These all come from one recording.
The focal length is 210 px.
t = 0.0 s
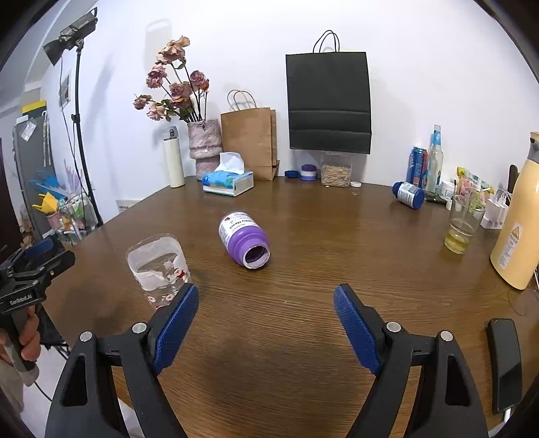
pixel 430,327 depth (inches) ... 7.0
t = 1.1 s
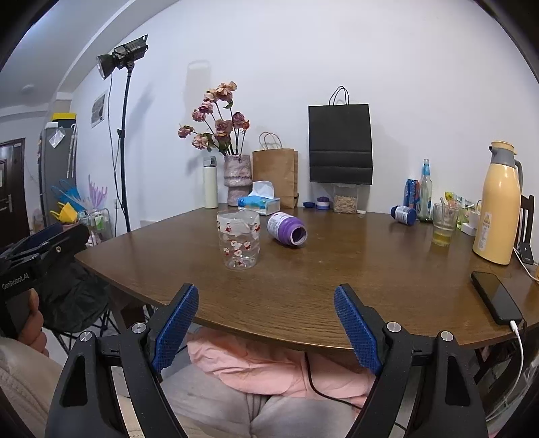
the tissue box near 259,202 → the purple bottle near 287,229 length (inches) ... 13.4
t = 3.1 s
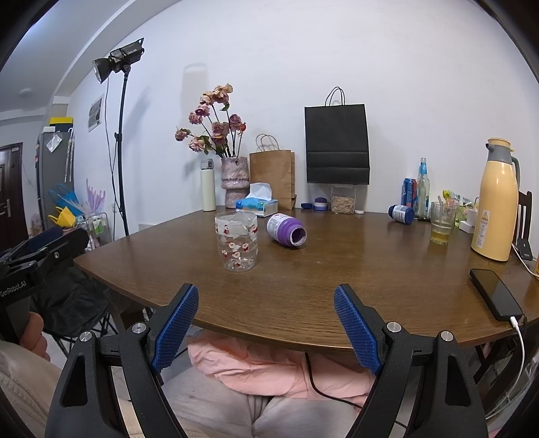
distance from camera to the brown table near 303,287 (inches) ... 11.4
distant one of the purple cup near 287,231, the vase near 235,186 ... vase
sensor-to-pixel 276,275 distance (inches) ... 12.8
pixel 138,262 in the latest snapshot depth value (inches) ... 14.6
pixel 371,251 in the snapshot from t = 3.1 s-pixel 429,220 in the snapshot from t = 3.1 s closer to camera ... pixel 371,251 in the snapshot from t = 3.1 s
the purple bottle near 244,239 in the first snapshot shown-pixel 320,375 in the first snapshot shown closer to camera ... pixel 320,375 in the first snapshot shown
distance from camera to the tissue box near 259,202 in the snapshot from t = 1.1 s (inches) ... 29.1
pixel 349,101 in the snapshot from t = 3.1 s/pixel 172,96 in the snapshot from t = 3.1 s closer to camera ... pixel 349,101 in the snapshot from t = 3.1 s
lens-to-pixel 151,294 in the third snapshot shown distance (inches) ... 10.4
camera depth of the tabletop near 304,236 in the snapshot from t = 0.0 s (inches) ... 15.3
